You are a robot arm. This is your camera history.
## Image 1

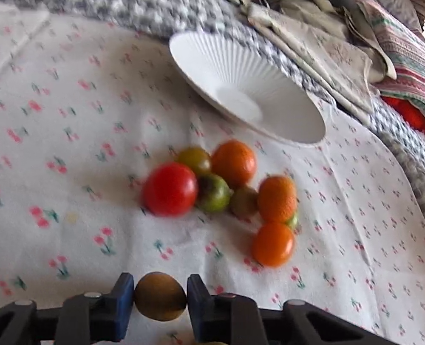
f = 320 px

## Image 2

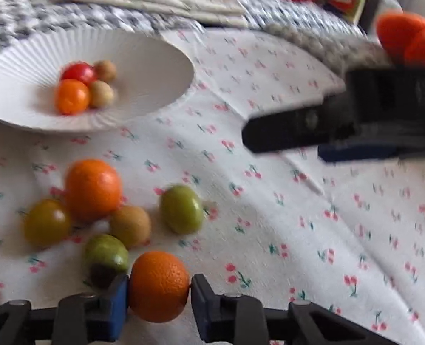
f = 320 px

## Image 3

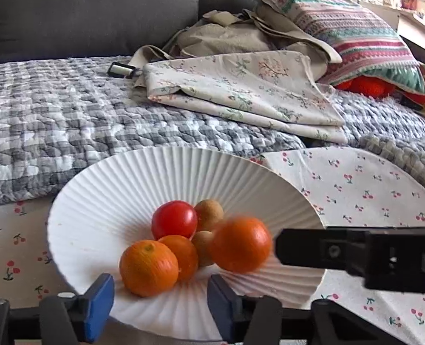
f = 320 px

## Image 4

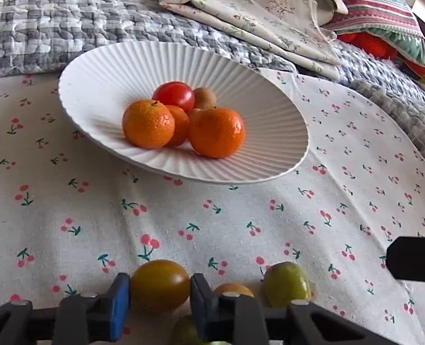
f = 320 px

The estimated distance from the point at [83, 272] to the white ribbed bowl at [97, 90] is 6.3 inches.
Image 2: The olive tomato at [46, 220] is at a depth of 6.7 inches.
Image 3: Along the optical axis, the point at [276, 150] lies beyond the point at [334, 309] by 12.1 inches.
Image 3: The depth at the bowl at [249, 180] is 12.2 inches.
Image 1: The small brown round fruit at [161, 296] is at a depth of 5.1 inches.
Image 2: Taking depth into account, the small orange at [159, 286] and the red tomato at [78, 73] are 9.3 inches apart.
